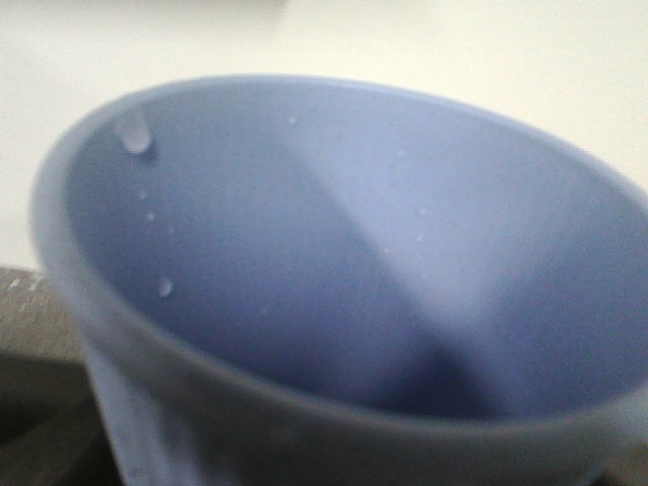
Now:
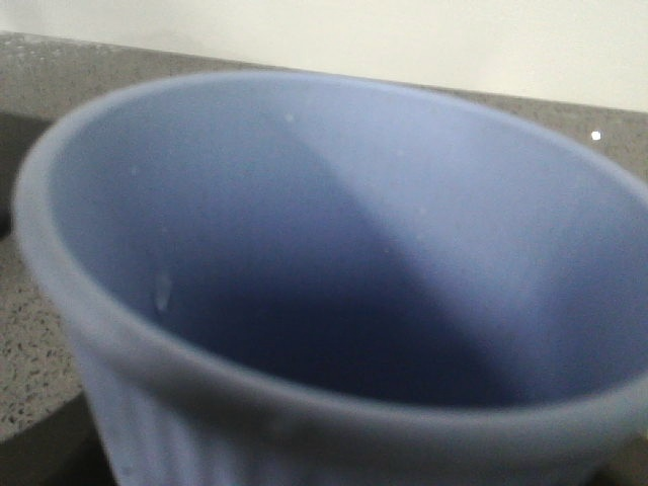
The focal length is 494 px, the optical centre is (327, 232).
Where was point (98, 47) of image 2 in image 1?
hidden
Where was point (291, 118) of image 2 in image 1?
moved
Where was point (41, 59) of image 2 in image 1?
hidden
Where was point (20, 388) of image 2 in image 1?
out of view
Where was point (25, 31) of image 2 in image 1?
hidden
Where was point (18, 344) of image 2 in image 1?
out of view
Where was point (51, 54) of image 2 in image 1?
hidden
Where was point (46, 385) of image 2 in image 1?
out of view
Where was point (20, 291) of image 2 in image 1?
out of view
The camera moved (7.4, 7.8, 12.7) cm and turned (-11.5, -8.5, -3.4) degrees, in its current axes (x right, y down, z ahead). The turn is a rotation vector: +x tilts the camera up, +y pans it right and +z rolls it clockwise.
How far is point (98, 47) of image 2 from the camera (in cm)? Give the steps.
Same point in image 1: hidden, so can't triangulate
Estimated depth ≈ 35.6 cm
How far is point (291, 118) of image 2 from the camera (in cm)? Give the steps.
Same point in image 1: it moved, so can't triangulate
Estimated depth ≈ 9.8 cm
